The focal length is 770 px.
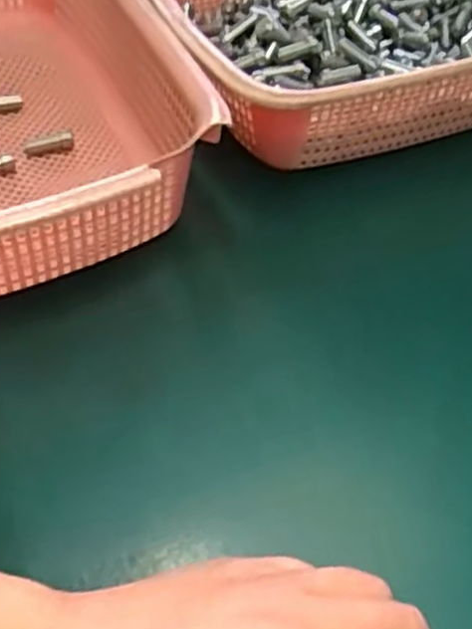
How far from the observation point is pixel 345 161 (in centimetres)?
44.1

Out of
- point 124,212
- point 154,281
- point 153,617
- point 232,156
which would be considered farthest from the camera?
point 232,156

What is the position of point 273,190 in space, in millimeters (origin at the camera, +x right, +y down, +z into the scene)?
(22, -72, 443)

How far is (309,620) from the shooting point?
23.4 centimetres

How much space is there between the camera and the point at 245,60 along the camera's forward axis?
442mm

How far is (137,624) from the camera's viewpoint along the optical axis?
236 millimetres

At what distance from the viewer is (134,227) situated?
1.240 ft

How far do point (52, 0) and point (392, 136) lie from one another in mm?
259

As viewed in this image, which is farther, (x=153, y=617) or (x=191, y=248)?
(x=191, y=248)

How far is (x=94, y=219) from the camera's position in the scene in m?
0.355

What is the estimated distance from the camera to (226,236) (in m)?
0.428

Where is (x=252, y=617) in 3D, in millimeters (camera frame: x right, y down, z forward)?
(5, 87, 231)

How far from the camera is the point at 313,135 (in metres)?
0.411

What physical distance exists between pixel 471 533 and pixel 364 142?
218 mm

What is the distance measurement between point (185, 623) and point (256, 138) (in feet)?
0.893

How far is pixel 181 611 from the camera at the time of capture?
23.8 centimetres

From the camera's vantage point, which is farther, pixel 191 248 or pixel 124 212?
pixel 191 248

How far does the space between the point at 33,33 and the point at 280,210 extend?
0.766 feet

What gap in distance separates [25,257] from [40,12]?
0.841ft

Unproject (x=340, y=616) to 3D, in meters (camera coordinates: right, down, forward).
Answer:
(0.031, 0.090, 0.237)

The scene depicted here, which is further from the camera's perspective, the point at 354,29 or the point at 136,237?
the point at 354,29

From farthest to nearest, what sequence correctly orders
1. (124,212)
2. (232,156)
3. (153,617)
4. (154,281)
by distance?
(232,156) → (154,281) → (124,212) → (153,617)

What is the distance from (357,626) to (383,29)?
37.5cm
